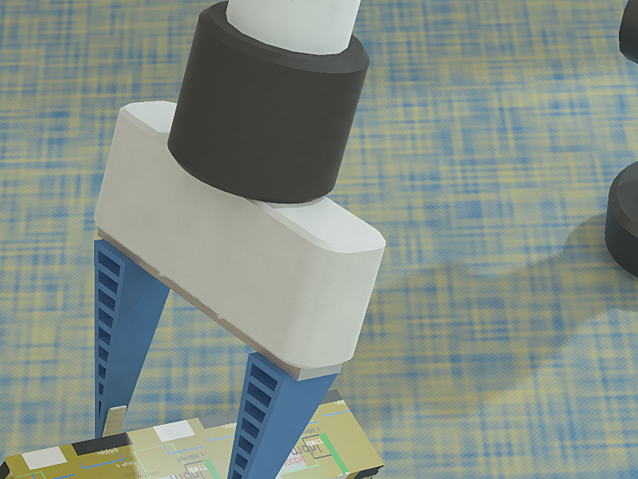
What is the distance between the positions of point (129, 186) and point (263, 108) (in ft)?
0.28

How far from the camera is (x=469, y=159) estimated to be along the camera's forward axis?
49.46 inches

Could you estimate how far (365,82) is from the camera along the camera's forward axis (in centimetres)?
130.6

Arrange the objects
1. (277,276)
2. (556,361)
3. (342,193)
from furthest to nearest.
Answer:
(342,193) > (556,361) > (277,276)

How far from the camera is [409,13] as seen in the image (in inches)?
53.30

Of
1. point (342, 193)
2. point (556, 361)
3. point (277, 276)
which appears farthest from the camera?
point (342, 193)

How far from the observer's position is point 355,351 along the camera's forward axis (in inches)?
45.22

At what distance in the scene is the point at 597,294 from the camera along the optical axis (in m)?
1.18

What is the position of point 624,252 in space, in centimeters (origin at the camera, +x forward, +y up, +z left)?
(117.9, -0.7, -16.1)

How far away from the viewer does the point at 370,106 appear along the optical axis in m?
1.29

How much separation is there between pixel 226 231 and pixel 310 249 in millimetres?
42

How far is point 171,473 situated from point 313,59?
0.552 feet

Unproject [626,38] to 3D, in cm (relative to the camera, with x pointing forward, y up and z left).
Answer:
(110.1, 9.9, -15.1)

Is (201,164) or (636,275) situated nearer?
(201,164)

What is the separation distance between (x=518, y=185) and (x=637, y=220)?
3.69 inches

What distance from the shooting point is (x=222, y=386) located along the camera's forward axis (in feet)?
3.71

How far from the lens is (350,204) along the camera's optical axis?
4.035 ft

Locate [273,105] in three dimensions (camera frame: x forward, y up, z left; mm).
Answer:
(766, 46, 15)

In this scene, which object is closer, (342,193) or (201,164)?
(201,164)

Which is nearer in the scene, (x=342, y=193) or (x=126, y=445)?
(x=126, y=445)

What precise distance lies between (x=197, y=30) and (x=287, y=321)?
0.348 feet

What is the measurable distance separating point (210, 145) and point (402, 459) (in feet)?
1.17

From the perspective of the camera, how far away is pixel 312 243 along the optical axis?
2.512 ft
